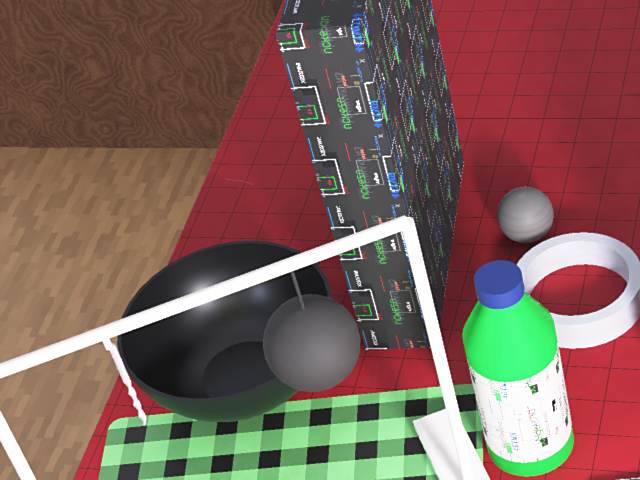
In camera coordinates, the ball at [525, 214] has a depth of 1.2 meters.
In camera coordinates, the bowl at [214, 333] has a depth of 1.3 meters.
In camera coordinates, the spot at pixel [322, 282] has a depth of 1.2 meters.
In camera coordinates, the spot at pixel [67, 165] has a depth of 2.6 meters.
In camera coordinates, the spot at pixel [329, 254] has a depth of 0.9 meters.
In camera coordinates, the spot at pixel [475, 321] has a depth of 1.0 meters.
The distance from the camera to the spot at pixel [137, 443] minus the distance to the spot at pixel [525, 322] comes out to 0.2 meters.
